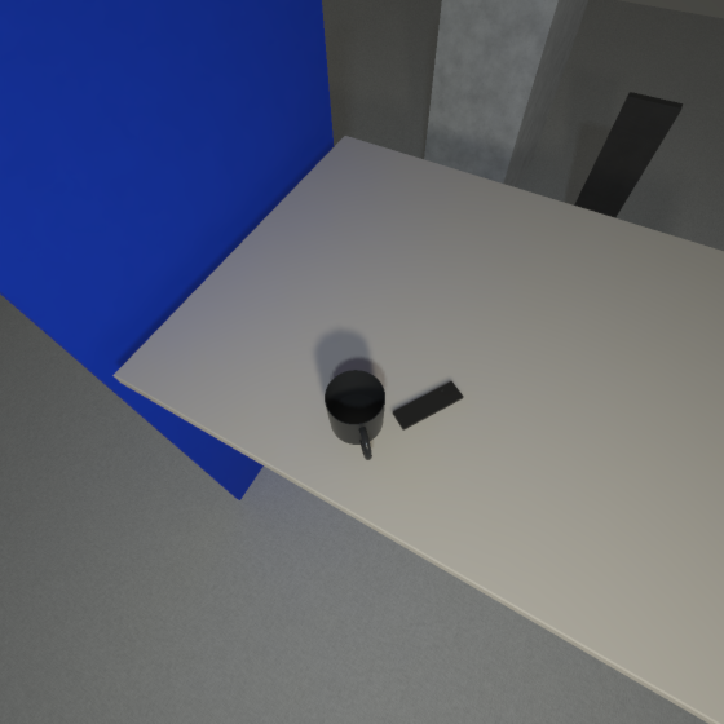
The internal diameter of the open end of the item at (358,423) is 80mm.
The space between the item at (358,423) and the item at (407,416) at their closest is 14mm.
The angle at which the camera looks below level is 59°.
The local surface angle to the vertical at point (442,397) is 89°.
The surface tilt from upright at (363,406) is 90°.
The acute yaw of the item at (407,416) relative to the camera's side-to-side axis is 29°.
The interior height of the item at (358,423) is 70mm.
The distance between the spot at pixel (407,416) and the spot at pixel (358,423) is 73mm.
